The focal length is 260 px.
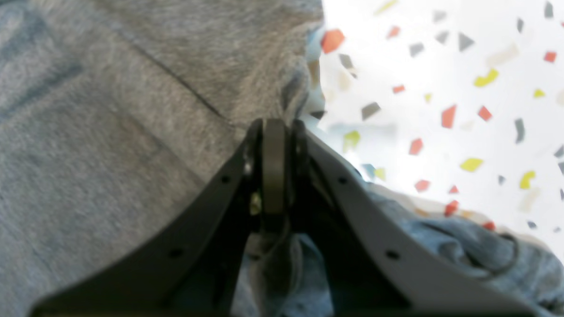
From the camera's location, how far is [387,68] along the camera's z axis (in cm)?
14.8

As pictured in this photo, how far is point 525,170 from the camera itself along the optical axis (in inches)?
6.04

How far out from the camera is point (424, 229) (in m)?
0.157

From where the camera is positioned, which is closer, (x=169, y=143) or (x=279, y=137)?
(x=279, y=137)

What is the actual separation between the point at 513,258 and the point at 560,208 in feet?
0.177

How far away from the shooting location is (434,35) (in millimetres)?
143

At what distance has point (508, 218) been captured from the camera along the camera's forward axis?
0.527 feet

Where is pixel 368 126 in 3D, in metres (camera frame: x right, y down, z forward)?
(0.052, -0.019, 0.156)

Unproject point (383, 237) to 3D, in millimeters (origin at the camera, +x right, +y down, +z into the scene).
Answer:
(24, 19, 62)

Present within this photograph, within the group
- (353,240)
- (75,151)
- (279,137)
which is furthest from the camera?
(75,151)

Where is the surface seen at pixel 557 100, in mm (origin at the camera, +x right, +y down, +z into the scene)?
(155, -32, 143)

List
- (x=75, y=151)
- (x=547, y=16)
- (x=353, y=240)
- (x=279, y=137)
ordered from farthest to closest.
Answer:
(x=75, y=151), (x=547, y=16), (x=279, y=137), (x=353, y=240)

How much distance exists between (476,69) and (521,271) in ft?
0.372

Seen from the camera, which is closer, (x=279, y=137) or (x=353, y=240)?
(x=353, y=240)

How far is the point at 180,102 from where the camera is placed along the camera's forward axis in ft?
0.483

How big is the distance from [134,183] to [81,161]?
0.039m

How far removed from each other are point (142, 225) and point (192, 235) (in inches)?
5.50

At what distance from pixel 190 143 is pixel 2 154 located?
0.145m

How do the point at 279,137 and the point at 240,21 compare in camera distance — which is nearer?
the point at 279,137

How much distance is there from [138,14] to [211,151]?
9.0cm

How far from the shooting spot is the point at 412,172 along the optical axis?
160 millimetres

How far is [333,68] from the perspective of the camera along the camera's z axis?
15.1 centimetres

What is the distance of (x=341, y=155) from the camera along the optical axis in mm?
162
